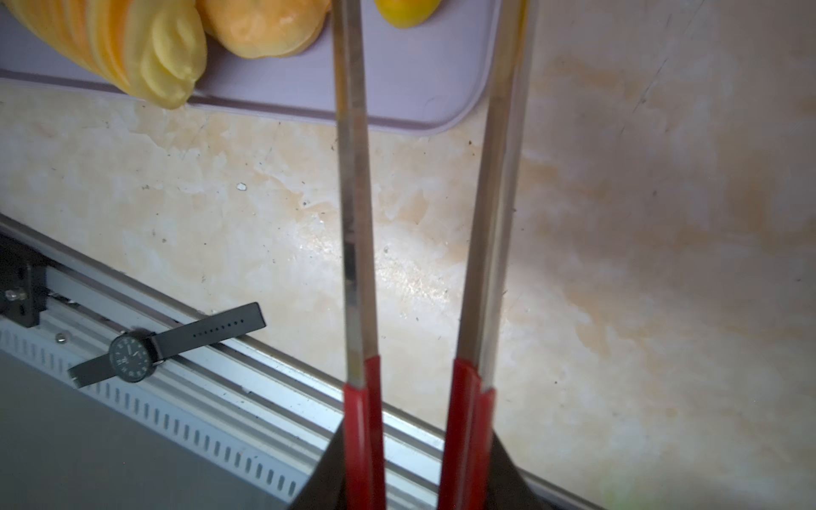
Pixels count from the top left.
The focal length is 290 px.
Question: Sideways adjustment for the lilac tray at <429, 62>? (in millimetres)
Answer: right: 11 mm

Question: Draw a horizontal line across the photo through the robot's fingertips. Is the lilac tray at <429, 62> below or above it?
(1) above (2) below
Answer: (1) above

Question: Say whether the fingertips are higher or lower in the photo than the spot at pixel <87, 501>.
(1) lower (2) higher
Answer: (2) higher

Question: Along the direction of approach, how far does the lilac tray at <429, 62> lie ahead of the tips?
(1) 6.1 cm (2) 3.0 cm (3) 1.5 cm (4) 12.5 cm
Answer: (4) 12.5 cm

